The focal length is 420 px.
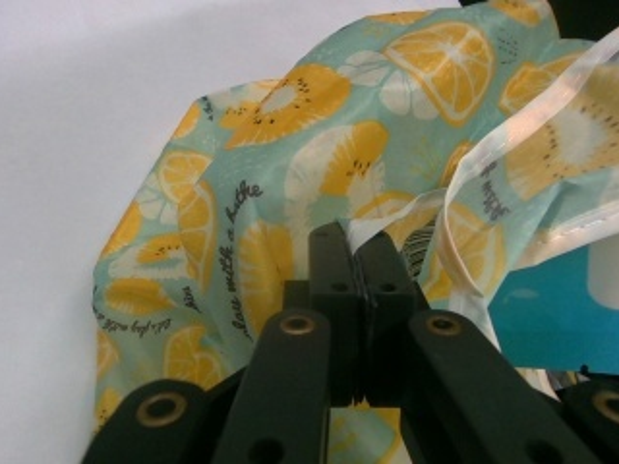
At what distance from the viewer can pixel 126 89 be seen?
288 mm

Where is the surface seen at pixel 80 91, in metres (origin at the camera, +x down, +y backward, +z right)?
(-0.091, -0.270, -0.149)

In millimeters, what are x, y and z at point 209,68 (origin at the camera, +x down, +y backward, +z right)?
(-130, -332, -79)

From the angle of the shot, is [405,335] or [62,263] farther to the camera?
[62,263]

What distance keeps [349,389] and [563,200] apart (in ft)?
0.292

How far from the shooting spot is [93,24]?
11.39 inches

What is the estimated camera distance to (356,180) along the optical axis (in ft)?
0.445

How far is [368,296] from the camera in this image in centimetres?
8.2

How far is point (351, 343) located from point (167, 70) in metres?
0.293

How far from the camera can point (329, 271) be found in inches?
3.50

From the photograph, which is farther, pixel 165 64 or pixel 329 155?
pixel 165 64

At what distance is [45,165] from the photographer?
0.246m

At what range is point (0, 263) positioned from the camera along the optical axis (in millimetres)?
220

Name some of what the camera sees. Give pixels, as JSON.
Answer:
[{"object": "blue packet", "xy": [612, 300]}, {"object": "white-edged fabric", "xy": [283, 145]}]

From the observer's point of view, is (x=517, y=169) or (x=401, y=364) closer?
(x=401, y=364)

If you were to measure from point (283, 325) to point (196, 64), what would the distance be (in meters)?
0.305

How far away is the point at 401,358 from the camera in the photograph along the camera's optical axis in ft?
0.255

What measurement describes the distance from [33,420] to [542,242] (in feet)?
0.796
